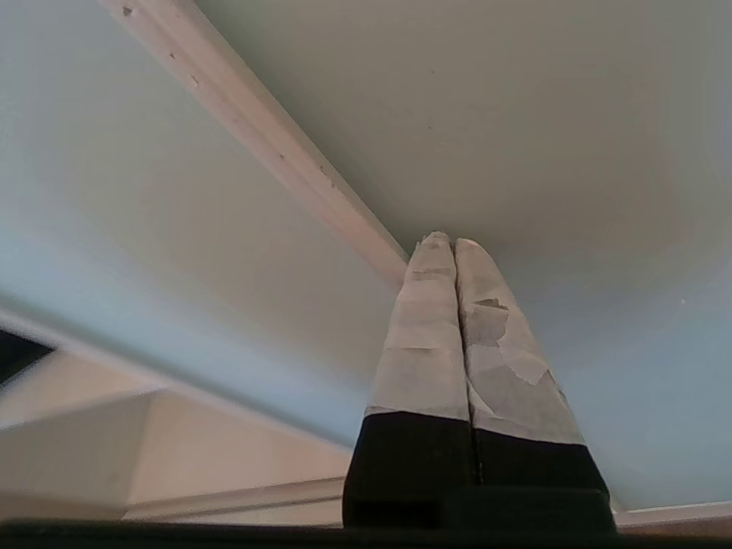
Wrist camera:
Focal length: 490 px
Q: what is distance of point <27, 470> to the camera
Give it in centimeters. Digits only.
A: 89.7
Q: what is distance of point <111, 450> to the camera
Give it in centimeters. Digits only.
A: 102.8
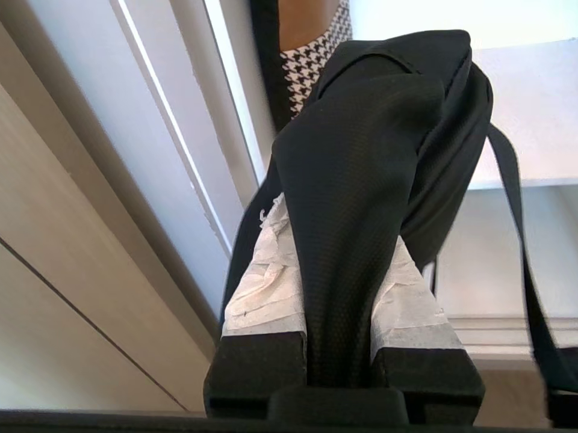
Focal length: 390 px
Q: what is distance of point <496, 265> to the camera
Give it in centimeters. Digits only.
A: 107.0
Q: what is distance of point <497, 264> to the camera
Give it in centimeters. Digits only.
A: 107.4
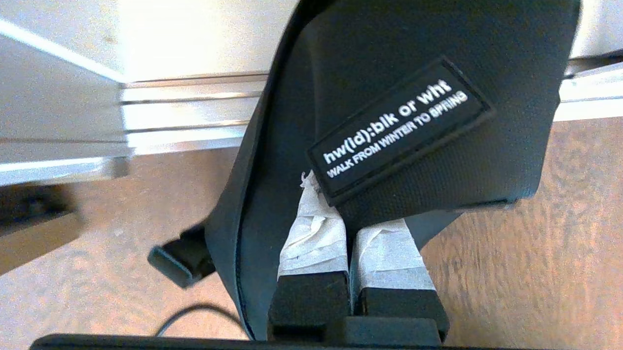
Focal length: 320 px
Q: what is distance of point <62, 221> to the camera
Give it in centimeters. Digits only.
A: 47.7
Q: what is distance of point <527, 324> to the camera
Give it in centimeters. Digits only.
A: 67.7
